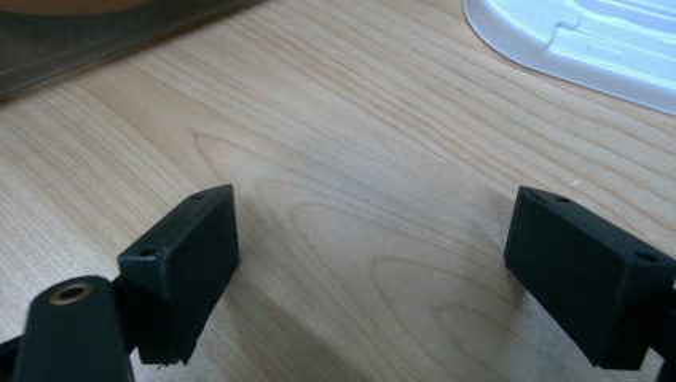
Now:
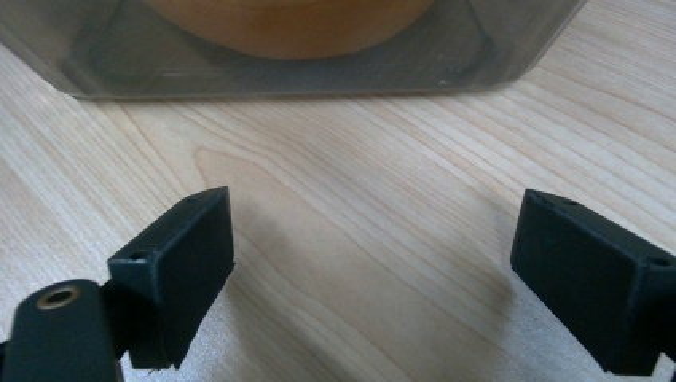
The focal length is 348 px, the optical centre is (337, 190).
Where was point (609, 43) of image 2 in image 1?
out of view
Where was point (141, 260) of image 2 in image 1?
on the gripper
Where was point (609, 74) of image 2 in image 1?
out of view
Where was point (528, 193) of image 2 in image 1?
on the gripper
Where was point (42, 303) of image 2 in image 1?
on the gripper
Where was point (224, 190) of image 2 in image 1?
on the gripper
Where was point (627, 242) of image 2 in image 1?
on the gripper
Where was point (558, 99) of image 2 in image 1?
out of view
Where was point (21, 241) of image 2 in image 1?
out of view
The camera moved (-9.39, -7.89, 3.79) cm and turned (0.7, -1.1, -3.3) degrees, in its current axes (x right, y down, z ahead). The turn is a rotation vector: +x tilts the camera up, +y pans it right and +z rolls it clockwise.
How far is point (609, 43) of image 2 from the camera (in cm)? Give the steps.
In image 1: out of view, so can't triangulate
Estimated depth ≈ 15.4 cm
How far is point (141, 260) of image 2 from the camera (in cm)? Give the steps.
In image 1: it moves with the camera, so can't triangulate
Estimated depth ≈ 5.8 cm
